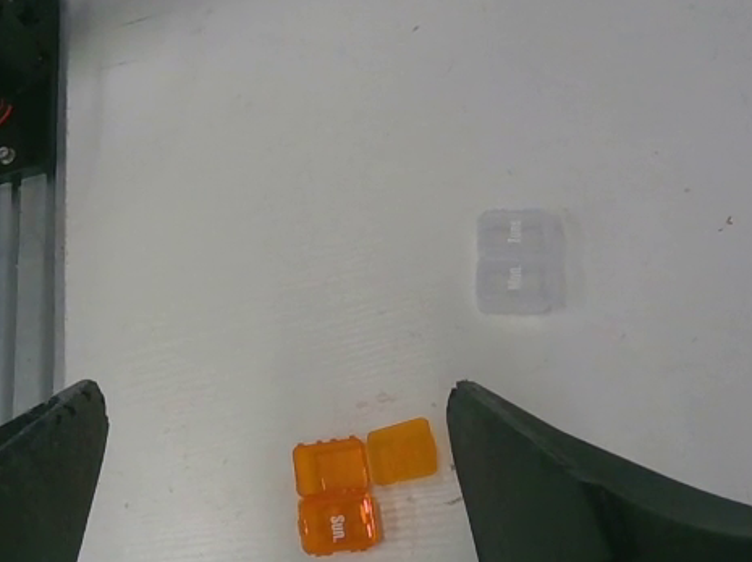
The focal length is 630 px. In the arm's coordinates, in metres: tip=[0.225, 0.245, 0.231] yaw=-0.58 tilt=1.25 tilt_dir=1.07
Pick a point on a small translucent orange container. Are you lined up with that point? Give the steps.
Small translucent orange container: at (337, 522)
Going straight down, the gripper lands at: (364, 484)
Error right in the picture: about -0.015 m
Error up in the picture: about -0.018 m
Picture right, in the arm's axes = (cos(yaw), sin(yaw)) = (cos(-0.58), sin(-0.58)) = (0.836, -0.548)
Picture up, in the arm's axes = (-sin(yaw), cos(yaw)) = (0.548, 0.836)
Move = error right * picture right + error up * picture up = -0.015 * (0.836, -0.548) + (-0.018) * (0.548, 0.836) = (-0.022, -0.007) m
Target = tip + move = (0.225, 0.245) + (-0.022, -0.007) = (0.203, 0.238) m
Length of the move = sqrt((-0.022)^2 + (-0.007)^2) = 0.023 m
Lined up (within 0.02 m)? 0.023 >= 0.02, so no
